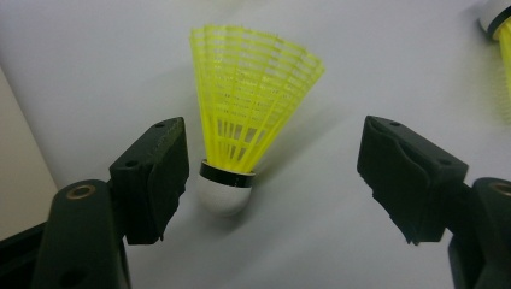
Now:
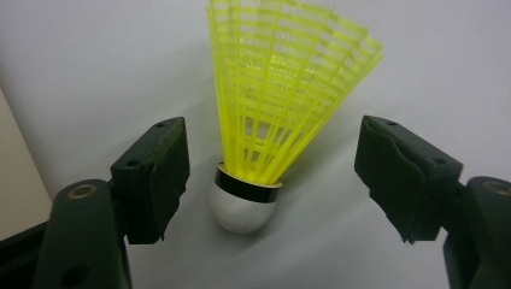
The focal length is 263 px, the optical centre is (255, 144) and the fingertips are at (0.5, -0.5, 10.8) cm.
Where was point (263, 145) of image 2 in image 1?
[237, 140]
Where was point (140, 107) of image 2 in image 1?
[134, 118]
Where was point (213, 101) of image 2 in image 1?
[196, 110]
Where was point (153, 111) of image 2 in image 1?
[146, 121]
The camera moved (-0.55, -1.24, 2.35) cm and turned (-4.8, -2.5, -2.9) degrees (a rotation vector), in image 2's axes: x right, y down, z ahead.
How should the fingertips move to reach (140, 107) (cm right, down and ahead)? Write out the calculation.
Match in image 1: (134, 118)
Lens distortion: small
With the camera's turn undone = (134, 118) rotated by (4.8, 2.5, 2.9) degrees = (148, 90)
Disparity in y = 90 - 107 = -17 px
Pixels from centre = 90 - 144 = -54 px
Depth = (focal length * move down - pixels from centre * move ahead) / disparity = (263 * (-1.24) - (-54) * 2.35) / (-17) = (-326.12 - (-126.9)) / (-17) = -199.22 / (-17) = 11.7 cm
Right of the camera = (x - centre x) * depth / focal length = (140 - 255) * 11.7 / 263 = -5.1 cm
Down from the camera = (y - centre y) * depth / focal length = (107 - 144) * 11.7 / 263 = -1.6 cm
Offset = (right, down, depth) - fingertips = (-5.1, -1.6, 11.7) - (0.5, -0.5, 10.8) = (-5.6, -1.1, 0.9) cm
Between the fingers? no
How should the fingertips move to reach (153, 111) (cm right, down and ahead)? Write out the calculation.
Match in image 1: (146, 121)
Lens distortion: small
With the camera's turn undone = (146, 121) rotated by (4.8, 2.5, 2.9) degrees = (160, 94)
Disparity in y = 94 - 111 = -17 px
Pixels from centre = 94 - 144 = -50 px
Depth = (focal length * move down - pixels from centre * move ahead) / disparity = (263 * (-1.24) - (-50) * 2.35) / (-17) = (-326.12 - (-117.5)) / (-17) = -208.62 / (-17) = 12.3 cm
Right of the camera = (x - centre x) * depth / focal length = (153 - 255) * 12.3 / 263 = -4.8 cm
Down from the camera = (y - centre y) * depth / focal length = (111 - 144) * 12.3 / 263 = -1.5 cm
Offset = (right, down, depth) - fingertips = (-4.8, -1.5, 12.3) - (0.5, -0.5, 10.8) = (-5.3, -1.0, 1.5) cm
Between the fingers? no
